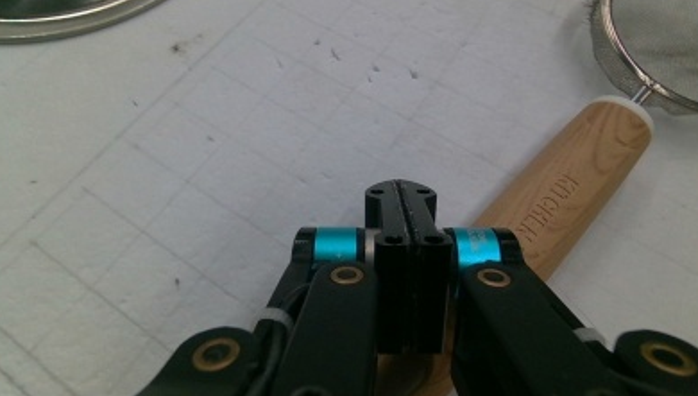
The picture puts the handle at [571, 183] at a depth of 11.0 cm.
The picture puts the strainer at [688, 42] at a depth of 15.0 cm.
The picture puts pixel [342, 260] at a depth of 7.2 cm.
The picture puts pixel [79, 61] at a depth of 14.1 cm.
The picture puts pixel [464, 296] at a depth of 6.7 cm.
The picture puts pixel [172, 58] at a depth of 14.3 cm.
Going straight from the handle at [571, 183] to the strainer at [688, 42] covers 10.0 cm.
